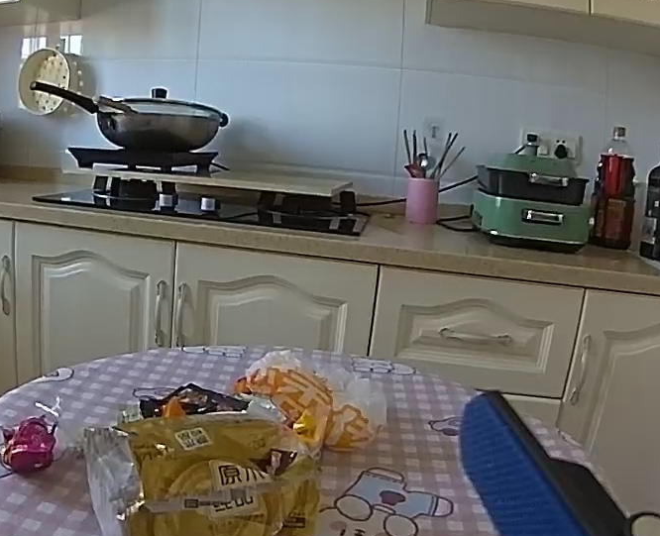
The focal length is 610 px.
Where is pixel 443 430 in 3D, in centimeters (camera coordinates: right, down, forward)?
(11.6, 15.9, 58.5)

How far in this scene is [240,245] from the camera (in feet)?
3.878

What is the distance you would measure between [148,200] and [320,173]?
51.0 centimetres

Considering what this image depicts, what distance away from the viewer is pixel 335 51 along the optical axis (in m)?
1.631

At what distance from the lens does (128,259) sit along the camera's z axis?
1.225m

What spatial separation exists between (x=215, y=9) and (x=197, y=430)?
5.101 ft

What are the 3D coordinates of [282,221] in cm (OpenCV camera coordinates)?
(-9.9, -9.9, 129.5)

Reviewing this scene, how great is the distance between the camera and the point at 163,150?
143.5 cm

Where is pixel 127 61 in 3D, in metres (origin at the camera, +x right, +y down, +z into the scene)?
(-0.608, -0.634, 1.726)

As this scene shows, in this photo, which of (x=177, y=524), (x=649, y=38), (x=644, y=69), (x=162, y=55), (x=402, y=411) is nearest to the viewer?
(x=177, y=524)

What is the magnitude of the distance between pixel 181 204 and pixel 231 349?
68.7 centimetres

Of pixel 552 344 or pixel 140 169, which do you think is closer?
pixel 552 344

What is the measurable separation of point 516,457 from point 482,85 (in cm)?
161.8

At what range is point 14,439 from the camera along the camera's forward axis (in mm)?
407

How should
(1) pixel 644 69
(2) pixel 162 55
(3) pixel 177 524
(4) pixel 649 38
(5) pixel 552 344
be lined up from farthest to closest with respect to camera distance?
(2) pixel 162 55 → (1) pixel 644 69 → (4) pixel 649 38 → (5) pixel 552 344 → (3) pixel 177 524

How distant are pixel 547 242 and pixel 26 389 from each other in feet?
3.416

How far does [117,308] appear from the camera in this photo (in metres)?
1.253

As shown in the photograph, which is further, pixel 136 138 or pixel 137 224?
pixel 136 138

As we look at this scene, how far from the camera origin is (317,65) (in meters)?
1.647

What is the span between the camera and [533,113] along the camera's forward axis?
157.6cm

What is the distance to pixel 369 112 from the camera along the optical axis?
1.645 m

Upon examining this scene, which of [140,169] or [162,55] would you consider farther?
[162,55]

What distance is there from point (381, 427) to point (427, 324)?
645mm
